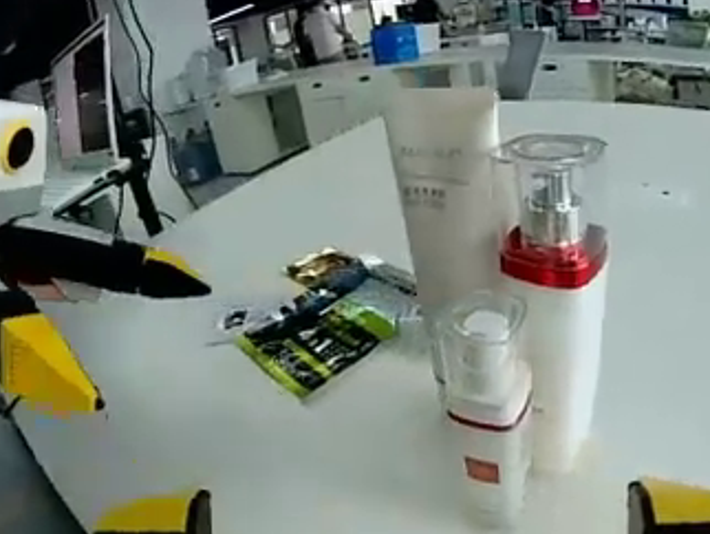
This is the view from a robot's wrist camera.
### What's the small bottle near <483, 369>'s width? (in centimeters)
3.1

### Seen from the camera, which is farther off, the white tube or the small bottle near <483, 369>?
white tube

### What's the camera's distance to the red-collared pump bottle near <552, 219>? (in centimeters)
16.1

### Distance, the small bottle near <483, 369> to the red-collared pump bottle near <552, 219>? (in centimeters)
5.9

